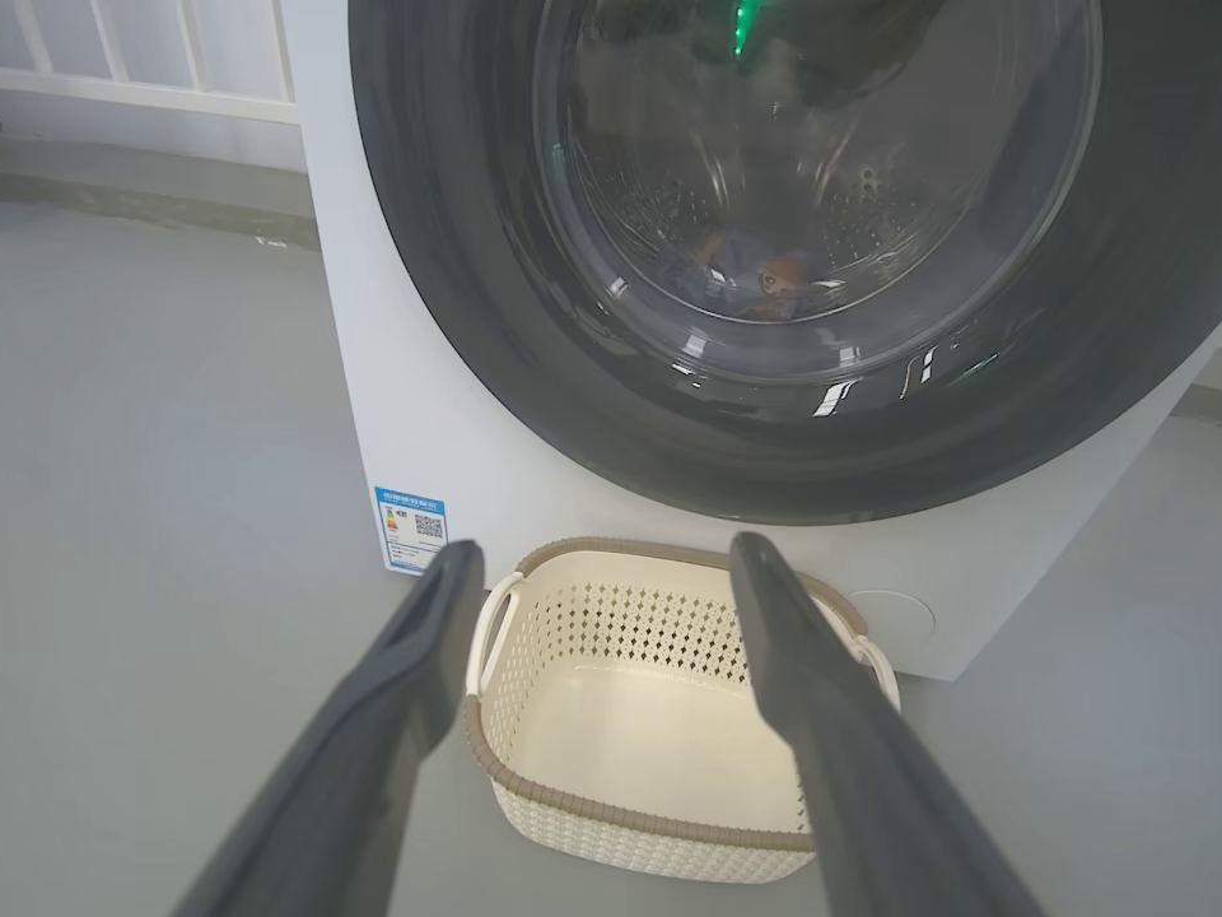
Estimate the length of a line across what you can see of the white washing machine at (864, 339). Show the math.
True span ≈ 54.5 cm
Edges: (340, 339), (1208, 339)
Apparent span = 1208 - 340 = 868 px
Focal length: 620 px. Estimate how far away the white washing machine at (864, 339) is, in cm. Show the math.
Distance = focal length · true span / apparent span = 620 · 54.5 / 868 = 38.9 cm
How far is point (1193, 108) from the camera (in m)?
0.270
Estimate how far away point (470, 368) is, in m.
0.428
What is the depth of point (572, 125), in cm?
37.0
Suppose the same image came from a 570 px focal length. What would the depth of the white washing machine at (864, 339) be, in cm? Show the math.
Distance = focal length · true span / apparent span = 570 · 54.5 / 868 = 35.8 cm
